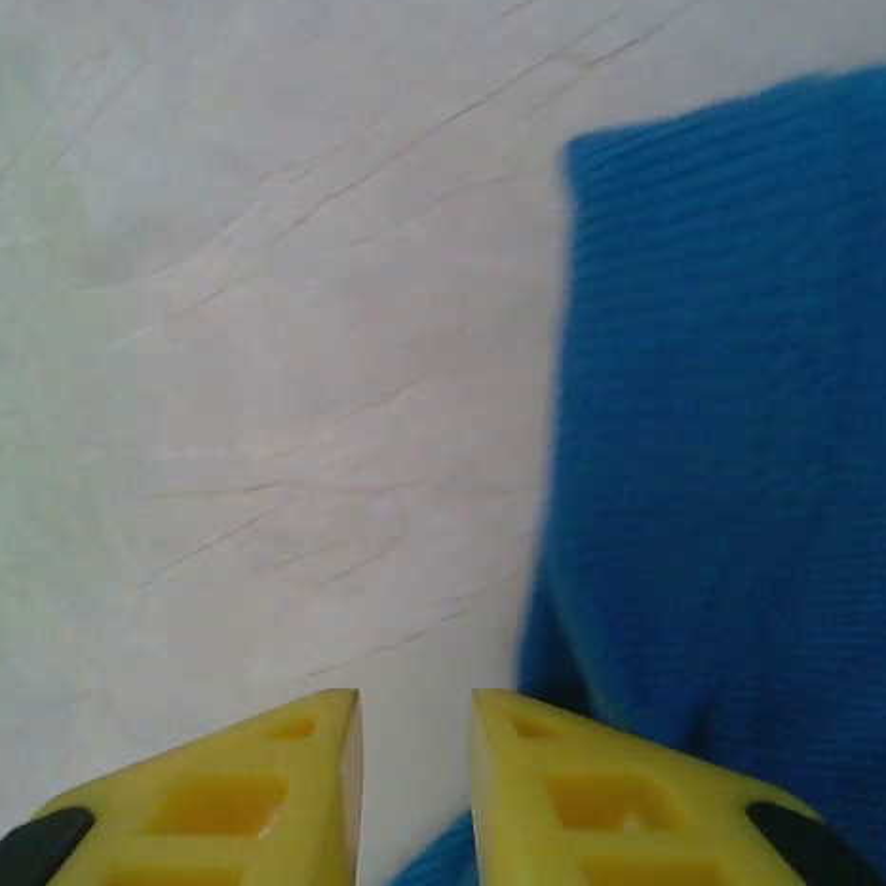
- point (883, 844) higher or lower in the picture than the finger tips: lower
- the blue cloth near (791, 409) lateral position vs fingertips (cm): 4.4 to the right
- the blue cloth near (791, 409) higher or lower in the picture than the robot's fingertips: higher
